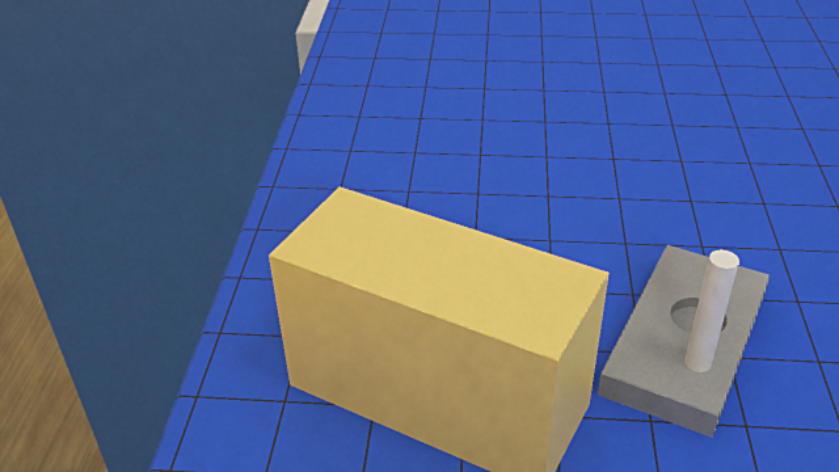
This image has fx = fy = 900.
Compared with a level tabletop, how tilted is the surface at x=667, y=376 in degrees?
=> 0°
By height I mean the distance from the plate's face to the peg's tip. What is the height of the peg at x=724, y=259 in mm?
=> 48 mm
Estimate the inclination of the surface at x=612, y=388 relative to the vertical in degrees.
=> 0°
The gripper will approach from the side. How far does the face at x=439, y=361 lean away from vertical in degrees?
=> 0°
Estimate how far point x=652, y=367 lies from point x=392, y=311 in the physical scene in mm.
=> 103 mm
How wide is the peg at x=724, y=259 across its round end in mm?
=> 9 mm
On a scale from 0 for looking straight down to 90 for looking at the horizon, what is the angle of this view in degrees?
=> 51°
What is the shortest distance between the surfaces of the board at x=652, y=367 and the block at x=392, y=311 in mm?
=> 6 mm
